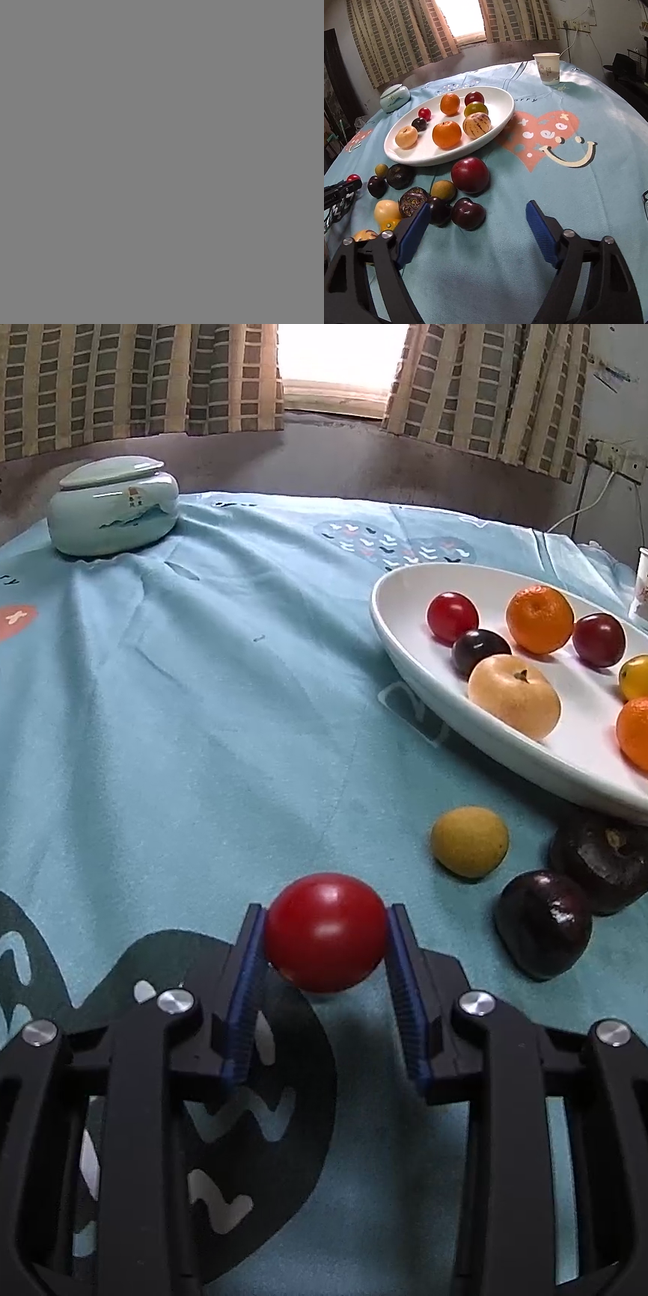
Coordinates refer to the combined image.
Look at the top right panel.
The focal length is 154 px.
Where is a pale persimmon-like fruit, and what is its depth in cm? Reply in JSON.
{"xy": [406, 137], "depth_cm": 25.1}
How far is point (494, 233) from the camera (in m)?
0.133
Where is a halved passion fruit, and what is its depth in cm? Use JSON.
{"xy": [412, 201], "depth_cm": 15.8}
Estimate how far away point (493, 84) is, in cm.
39.7
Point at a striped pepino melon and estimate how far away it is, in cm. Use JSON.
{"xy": [477, 123], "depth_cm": 20.6}
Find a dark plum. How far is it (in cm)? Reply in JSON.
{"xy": [468, 216], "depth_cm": 13.4}
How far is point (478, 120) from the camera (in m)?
0.206
